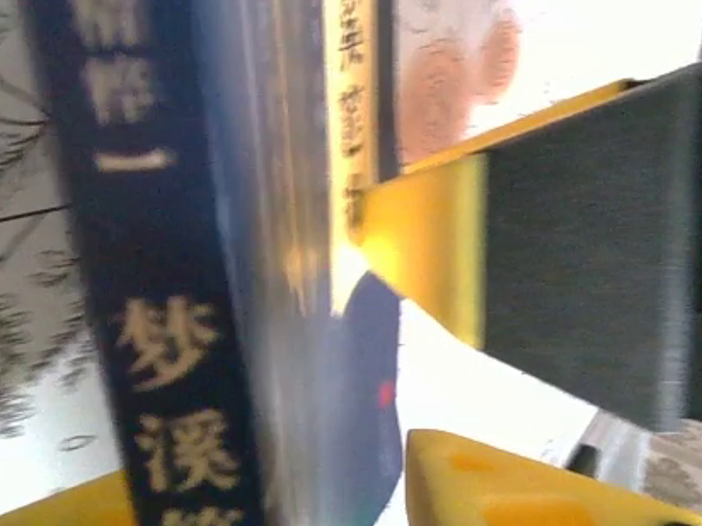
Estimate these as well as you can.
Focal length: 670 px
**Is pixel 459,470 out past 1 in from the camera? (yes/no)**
yes

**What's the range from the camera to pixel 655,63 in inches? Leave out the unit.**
14.4

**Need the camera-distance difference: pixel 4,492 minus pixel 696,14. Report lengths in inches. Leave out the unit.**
-12.2

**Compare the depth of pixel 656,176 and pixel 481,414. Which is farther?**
pixel 481,414

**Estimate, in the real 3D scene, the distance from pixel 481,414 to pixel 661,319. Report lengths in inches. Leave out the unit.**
6.9

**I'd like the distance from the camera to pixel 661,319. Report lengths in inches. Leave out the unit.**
4.3

